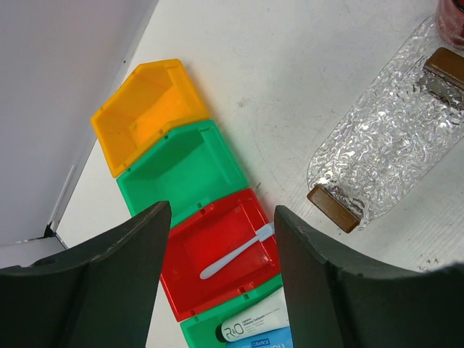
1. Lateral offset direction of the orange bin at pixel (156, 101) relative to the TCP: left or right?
left
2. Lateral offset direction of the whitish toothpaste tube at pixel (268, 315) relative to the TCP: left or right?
right
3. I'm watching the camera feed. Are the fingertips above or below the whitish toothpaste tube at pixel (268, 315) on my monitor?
above
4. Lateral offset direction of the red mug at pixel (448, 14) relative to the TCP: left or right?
right
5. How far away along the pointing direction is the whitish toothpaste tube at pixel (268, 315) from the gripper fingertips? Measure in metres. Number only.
0.016
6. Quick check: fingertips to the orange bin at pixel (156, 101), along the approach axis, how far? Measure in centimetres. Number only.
34.9
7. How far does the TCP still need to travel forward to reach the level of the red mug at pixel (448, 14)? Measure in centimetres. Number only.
20.8
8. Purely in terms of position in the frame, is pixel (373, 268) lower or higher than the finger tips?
lower
